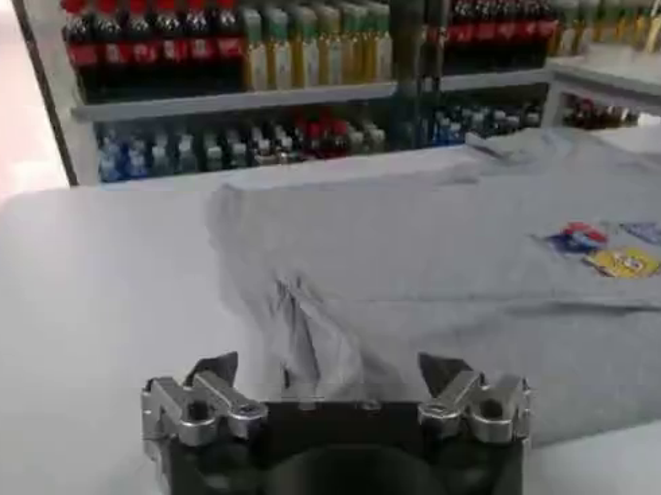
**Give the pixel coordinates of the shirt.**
478,257

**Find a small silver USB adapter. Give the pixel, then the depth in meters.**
not visible

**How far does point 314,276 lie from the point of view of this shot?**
0.351 meters

